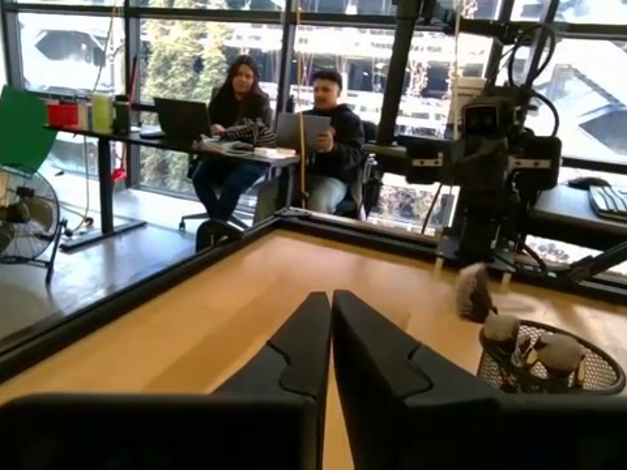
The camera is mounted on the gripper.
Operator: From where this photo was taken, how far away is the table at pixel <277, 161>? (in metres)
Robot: 2.166
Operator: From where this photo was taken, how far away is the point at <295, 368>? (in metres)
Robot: 0.066
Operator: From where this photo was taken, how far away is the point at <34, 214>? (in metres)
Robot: 2.388
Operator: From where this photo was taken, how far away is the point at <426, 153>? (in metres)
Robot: 0.610
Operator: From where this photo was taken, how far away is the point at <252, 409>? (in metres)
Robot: 0.035
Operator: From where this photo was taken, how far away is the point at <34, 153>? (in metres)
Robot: 3.534
